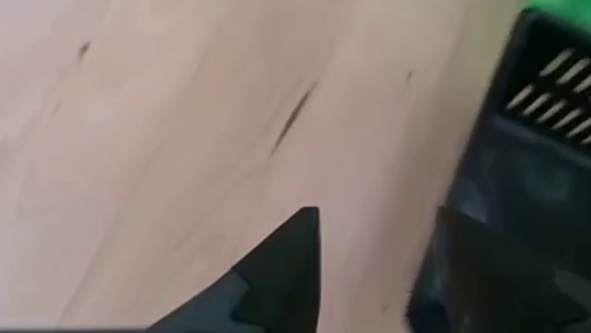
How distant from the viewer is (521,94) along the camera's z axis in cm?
18.4

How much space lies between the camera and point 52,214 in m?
0.180

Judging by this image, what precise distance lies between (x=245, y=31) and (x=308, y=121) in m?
0.048

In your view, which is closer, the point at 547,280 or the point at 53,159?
the point at 547,280

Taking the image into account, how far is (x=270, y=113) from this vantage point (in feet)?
0.640

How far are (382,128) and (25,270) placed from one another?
0.467 feet

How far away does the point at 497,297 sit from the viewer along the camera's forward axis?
0.244 ft

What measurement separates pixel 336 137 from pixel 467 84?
0.210 feet

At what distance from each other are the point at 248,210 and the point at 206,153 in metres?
0.028

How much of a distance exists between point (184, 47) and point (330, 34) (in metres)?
0.062

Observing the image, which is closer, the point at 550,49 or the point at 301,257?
the point at 301,257

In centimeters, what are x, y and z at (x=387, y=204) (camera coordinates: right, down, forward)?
(3.7, 1.5, 18.8)

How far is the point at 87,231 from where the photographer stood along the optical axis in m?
0.179

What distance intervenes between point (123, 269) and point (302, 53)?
0.110 metres

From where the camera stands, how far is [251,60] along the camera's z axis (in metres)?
0.201

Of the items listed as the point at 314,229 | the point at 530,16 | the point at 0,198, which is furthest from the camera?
the point at 0,198

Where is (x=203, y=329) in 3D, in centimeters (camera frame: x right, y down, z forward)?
(-1.1, 2.0, 6.0)

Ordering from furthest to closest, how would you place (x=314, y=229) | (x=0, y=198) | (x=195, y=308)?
(x=0, y=198) > (x=314, y=229) > (x=195, y=308)

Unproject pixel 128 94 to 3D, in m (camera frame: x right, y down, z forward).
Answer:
(-0.066, -0.029, 0.194)

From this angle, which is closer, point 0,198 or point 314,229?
point 314,229

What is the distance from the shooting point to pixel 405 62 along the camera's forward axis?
205 mm

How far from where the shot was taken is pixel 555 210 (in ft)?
0.629

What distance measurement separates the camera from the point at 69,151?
0.186 meters
